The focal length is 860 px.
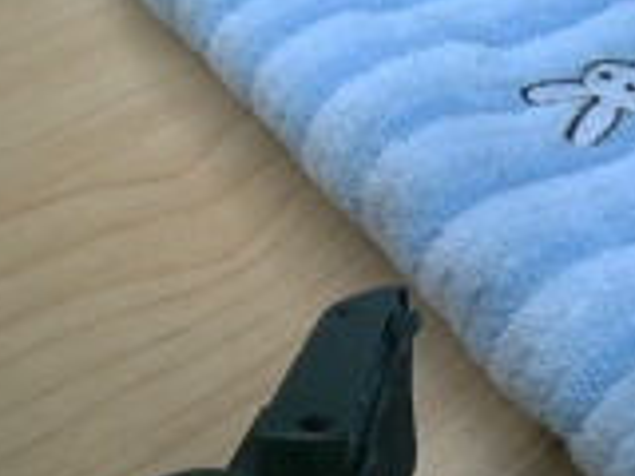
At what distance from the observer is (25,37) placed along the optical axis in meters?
0.221

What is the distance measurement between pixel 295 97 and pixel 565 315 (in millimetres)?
66

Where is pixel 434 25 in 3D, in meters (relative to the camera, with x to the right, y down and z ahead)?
(0.023, -0.041, 0.169)

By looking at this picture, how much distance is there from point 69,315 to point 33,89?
65mm

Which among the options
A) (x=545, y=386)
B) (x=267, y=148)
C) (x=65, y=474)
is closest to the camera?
(x=545, y=386)

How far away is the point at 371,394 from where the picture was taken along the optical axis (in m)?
0.081

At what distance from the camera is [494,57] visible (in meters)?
0.165

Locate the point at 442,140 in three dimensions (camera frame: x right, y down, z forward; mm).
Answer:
(21, -16, 145)

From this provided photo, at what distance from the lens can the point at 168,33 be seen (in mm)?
215

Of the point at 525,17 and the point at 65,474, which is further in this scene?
the point at 525,17

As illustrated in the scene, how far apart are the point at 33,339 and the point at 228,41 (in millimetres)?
66

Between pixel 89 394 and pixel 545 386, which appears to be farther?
pixel 89 394

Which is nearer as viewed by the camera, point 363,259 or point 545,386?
point 545,386

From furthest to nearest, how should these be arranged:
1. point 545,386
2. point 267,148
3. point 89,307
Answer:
point 267,148 > point 89,307 > point 545,386

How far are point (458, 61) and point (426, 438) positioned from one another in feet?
0.230

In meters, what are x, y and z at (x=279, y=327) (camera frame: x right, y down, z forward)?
(-0.006, 0.016, 0.157)

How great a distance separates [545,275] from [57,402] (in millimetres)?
85

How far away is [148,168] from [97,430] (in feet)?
0.194

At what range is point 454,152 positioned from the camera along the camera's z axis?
14.3 centimetres

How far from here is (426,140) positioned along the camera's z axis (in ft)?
0.476

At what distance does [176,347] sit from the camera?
158mm

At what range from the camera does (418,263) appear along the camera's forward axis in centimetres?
13.8

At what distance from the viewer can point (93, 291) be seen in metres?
0.169
